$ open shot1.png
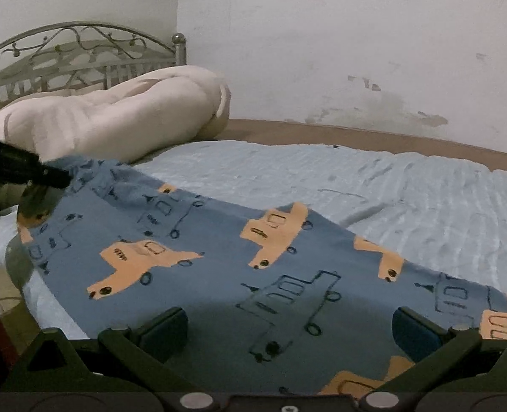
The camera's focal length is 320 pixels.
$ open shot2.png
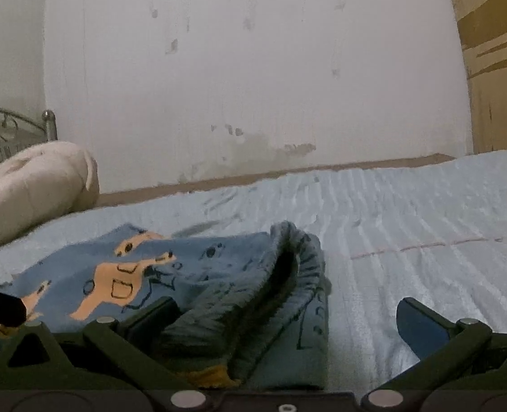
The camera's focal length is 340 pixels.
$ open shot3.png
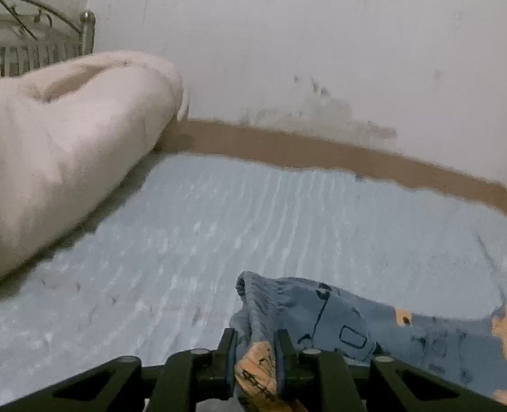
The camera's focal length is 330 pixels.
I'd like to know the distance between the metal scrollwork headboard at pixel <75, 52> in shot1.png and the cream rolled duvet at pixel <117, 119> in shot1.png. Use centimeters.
About 110.2 centimetres, straight-line.
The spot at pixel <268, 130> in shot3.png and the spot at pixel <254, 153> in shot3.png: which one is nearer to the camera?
The spot at pixel <254, 153> in shot3.png is closer to the camera.
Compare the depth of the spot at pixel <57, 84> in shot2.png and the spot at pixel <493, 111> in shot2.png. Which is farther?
The spot at pixel <57, 84> in shot2.png is the farther one.
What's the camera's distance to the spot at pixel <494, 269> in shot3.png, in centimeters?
I'd say 38.0 centimetres.
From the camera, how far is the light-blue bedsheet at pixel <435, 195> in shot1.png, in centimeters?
Estimated at 37.9 centimetres.
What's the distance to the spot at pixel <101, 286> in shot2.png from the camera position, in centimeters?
The camera is 18.6 centimetres from the spot at pixel <101, 286> in shot2.png.
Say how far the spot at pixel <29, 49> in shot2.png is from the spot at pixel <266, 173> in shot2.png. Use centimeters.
171.8 centimetres or so.
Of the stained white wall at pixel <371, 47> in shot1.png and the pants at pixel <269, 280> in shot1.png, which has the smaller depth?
The pants.
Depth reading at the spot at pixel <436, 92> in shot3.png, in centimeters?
Roughly 125.0 centimetres from the viewpoint.
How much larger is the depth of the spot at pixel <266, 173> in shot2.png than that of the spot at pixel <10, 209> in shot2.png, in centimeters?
Approximately 83.8 centimetres.
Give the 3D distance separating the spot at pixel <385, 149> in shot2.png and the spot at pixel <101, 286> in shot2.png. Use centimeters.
Roughly 144.2 centimetres in a straight line.
